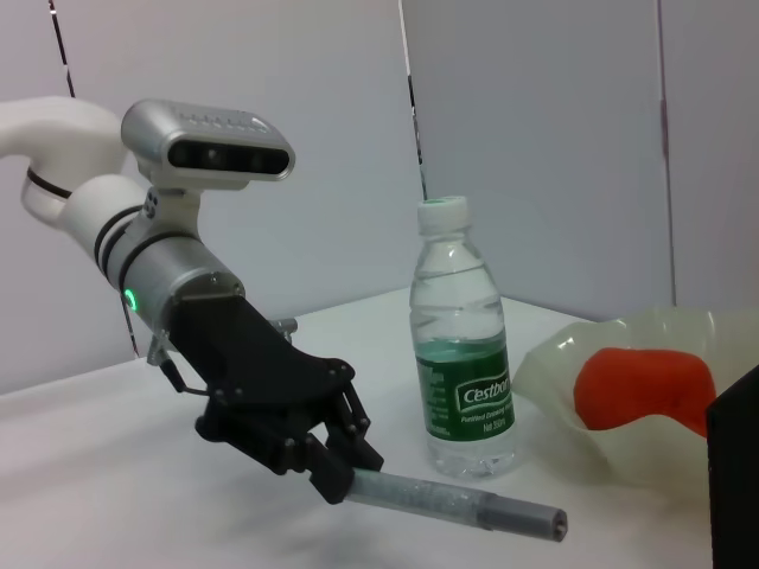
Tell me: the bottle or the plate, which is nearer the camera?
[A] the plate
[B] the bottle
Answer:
[B] the bottle
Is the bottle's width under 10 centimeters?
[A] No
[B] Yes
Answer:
[B] Yes
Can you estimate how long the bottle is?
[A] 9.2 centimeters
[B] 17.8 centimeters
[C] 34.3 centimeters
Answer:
[B] 17.8 centimeters
